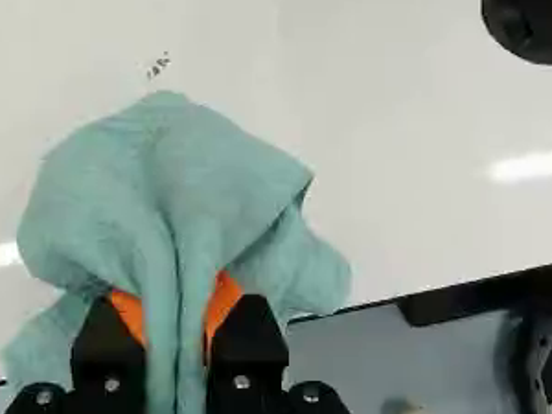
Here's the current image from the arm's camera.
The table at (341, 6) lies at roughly 37.3 cm from the camera.
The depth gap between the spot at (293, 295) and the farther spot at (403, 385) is 89.2 cm.
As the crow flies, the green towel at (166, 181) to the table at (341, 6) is 27.4 cm.
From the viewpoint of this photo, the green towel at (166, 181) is 16.3 cm away.
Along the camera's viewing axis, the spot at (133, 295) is 14.1 cm out.
